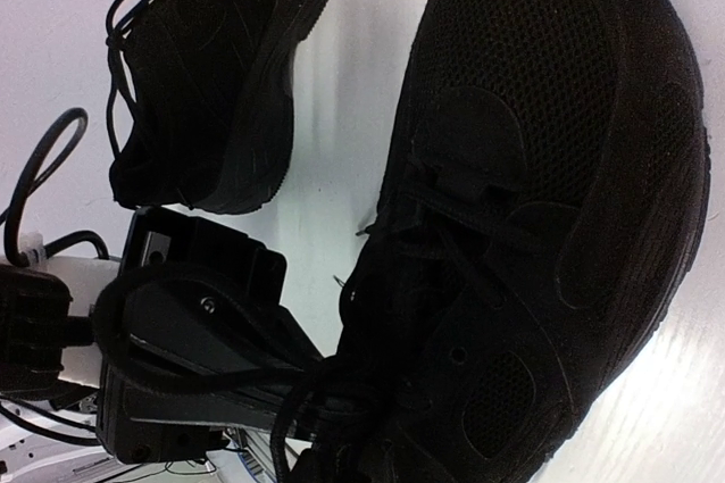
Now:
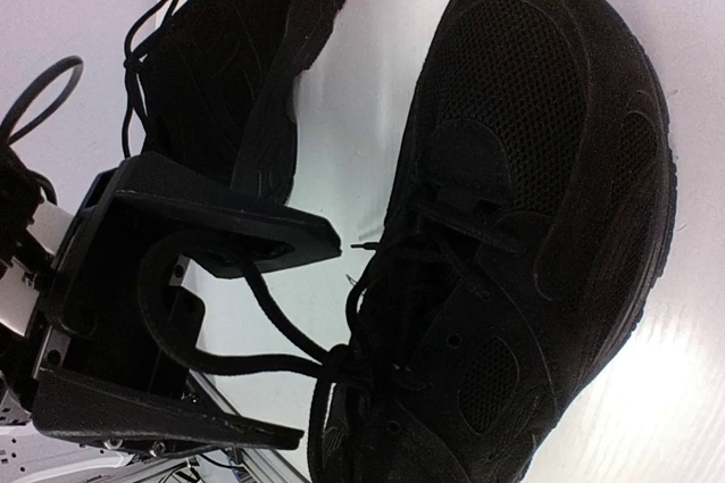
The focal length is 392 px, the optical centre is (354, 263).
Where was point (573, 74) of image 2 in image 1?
[601, 34]
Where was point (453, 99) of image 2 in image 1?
[456, 63]
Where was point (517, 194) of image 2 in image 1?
[534, 179]
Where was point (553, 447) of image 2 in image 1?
[564, 450]
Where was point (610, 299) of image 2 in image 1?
[638, 303]
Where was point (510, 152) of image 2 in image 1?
[526, 127]
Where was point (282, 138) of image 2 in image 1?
[277, 113]
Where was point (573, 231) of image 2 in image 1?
[600, 224]
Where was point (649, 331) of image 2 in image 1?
[672, 331]
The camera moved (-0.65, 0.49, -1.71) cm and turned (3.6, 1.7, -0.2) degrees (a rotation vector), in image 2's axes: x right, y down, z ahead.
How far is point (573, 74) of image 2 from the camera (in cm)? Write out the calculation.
Match in image 1: (601, 34)
Lens distortion: too large to triangulate
Depth by eye ≈ 8.3 cm
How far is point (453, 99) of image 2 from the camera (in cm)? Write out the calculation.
Match in image 1: (456, 63)
Lens distortion: too large to triangulate
Depth by eye ≈ 10.1 cm
